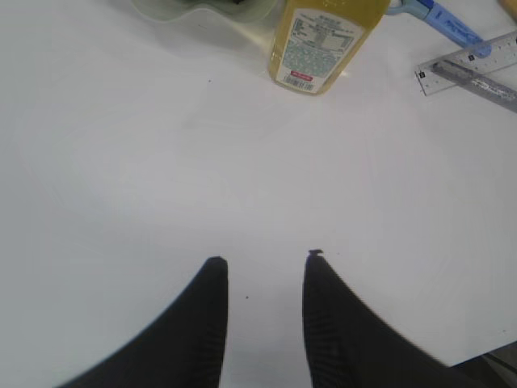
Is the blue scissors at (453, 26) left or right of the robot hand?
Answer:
right
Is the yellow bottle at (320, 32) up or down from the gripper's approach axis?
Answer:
up
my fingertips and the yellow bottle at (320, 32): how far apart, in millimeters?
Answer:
179
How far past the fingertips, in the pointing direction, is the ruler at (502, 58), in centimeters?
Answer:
28.8
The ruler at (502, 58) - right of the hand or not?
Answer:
Yes
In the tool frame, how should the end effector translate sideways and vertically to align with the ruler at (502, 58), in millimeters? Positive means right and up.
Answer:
[222, 45]
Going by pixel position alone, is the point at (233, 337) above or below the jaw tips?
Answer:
Below
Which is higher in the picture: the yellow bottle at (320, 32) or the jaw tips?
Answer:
The yellow bottle at (320, 32)
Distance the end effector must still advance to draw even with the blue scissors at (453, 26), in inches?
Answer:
11.4
